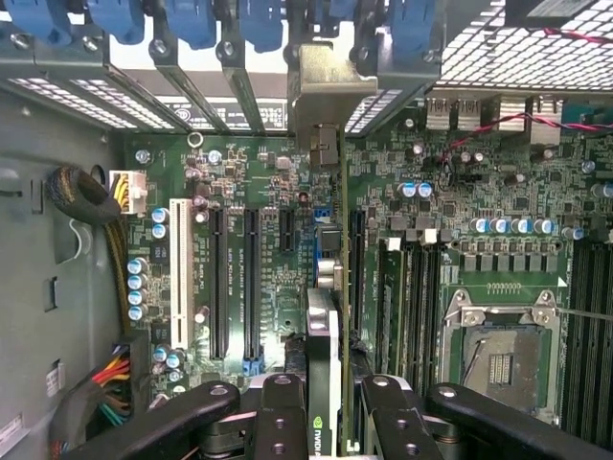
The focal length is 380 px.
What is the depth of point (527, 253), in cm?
23.4
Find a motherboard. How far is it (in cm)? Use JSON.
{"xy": [461, 244], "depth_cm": 23.2}
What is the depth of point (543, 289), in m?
0.237
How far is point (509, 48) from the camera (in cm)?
14.4
